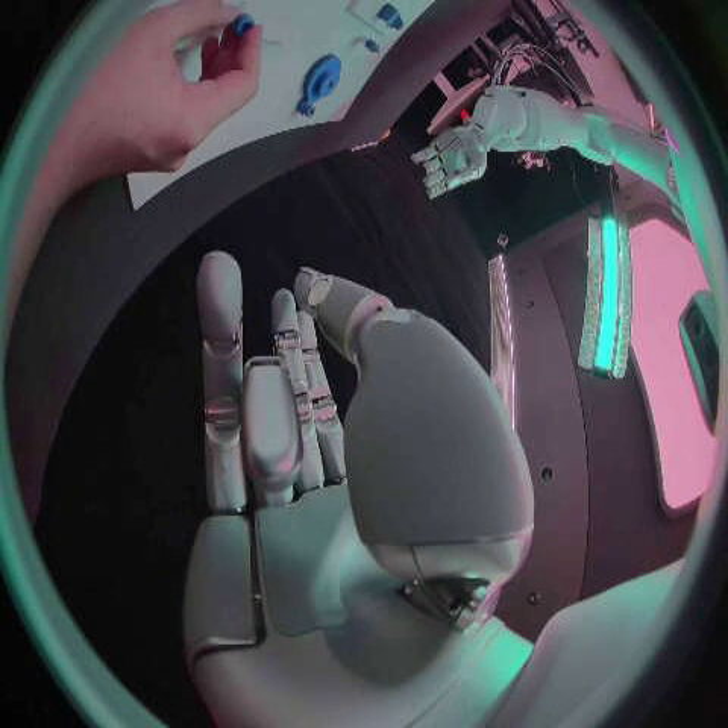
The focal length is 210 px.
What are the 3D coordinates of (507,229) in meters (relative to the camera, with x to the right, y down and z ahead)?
(1.931, -1.387, 2.059)

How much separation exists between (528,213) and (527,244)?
0.360 meters

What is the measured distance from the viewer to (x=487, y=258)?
2362 millimetres

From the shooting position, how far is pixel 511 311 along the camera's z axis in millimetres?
1838

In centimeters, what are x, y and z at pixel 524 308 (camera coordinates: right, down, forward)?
(171.3, -44.5, 170.6)

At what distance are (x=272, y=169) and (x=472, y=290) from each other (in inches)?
79.98

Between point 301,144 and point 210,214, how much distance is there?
7.51 inches

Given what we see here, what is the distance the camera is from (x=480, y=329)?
1.791m

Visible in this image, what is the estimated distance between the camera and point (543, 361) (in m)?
1.337

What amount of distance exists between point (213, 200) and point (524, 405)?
6.552 feet

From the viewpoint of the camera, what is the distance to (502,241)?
7.079 feet

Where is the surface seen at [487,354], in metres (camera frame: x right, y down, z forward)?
(1.308, -0.064, 1.859)

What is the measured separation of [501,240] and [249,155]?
302.0cm

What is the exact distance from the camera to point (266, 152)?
22.3 cm

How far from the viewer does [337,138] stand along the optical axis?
36.2 centimetres

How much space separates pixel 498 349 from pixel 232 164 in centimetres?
228.5

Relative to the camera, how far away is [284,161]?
0.924ft

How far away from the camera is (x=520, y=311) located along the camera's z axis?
1.732 m
